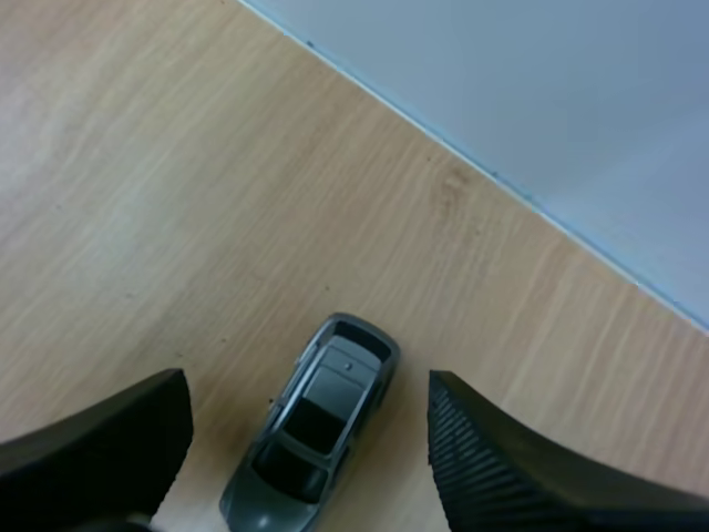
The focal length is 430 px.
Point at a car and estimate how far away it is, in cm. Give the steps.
Pixel: (281, 484)
Opposite edges: (271, 411), (351, 454)
Size in the image = √((351 - 271)² + (454 - 411)²) = 91 px
Real size ≈ 2.4 cm
Distance = focal length × real size / size in the image = 430 × 2.4 / 91 = 11.3 cm
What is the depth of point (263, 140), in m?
0.145
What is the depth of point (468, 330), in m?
0.141
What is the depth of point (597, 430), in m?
0.140
